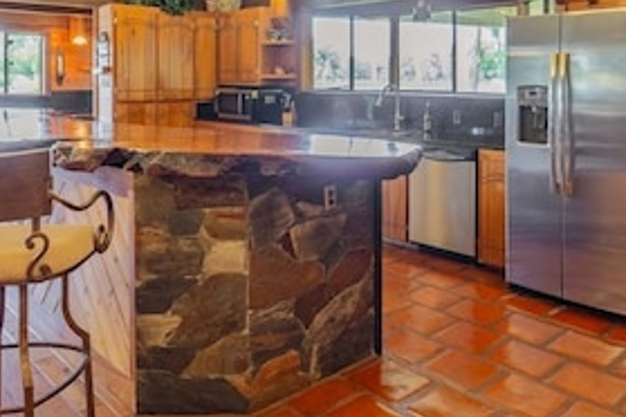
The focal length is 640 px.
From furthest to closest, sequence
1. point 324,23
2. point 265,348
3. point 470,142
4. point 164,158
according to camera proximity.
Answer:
point 324,23 → point 470,142 → point 265,348 → point 164,158

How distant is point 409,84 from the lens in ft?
18.8

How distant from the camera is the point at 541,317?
3.73 meters

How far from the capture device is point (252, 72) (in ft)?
22.3

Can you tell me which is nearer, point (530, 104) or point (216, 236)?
point (216, 236)

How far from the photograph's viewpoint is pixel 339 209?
2.83 m

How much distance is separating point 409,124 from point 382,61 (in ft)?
2.58

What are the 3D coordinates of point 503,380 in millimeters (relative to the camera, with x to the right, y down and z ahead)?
(852, 735, 2982)

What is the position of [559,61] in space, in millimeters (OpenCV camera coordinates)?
(1420, -848, 3545)

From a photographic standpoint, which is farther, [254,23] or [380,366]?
[254,23]

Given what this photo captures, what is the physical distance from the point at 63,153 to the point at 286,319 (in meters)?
1.10

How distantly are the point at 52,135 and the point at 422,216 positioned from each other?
9.44ft

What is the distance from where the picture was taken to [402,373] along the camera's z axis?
3.05 m

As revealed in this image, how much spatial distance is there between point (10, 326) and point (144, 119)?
381 centimetres

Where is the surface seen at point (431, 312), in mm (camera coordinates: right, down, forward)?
(685, 565, 3783)

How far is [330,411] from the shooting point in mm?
2731

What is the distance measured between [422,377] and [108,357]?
1412mm

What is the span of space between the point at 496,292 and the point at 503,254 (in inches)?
15.6

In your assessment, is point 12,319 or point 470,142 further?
point 470,142

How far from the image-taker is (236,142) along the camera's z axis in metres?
2.66

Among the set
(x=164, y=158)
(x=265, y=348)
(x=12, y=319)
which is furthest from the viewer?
(x=12, y=319)

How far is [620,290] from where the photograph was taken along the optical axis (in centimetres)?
359

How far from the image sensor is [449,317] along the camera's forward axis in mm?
3720
